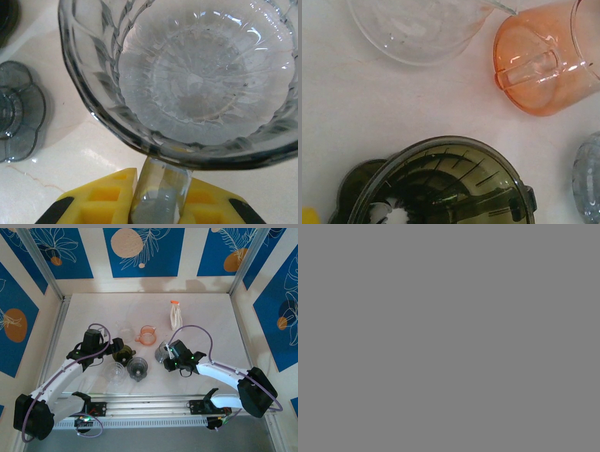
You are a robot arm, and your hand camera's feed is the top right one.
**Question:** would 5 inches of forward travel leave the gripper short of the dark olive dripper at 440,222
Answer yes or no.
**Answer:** No.

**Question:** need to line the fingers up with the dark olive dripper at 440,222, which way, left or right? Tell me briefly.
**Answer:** Should be left.

